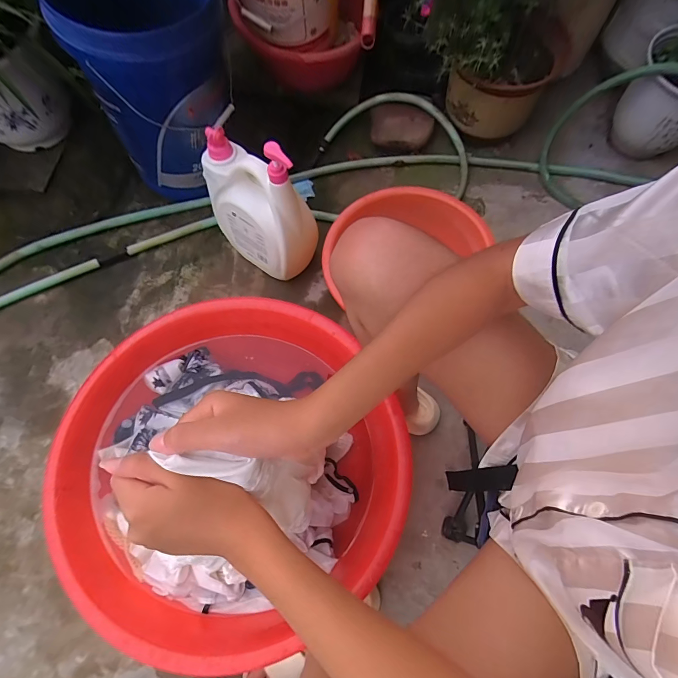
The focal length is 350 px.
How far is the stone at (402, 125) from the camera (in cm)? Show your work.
Opposite edges: (370, 127), (434, 127)
Actual size ≈ 17.4 cm
Size in the image = 434 - 370 = 64 px
Depth = focal length · actual size / size in the image = 350 · 17.4 / 64 = 95.2 cm
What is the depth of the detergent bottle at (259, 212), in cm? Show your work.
Opposite edges: (216, 124), (282, 281)
Actual size ≈ 36.4 cm
Size in the image = √((282 - 216)² + (281 - 124)²) = 170 px
Depth = focal length · actual size / size in the image = 350 · 36.4 / 170 = 74.9 cm
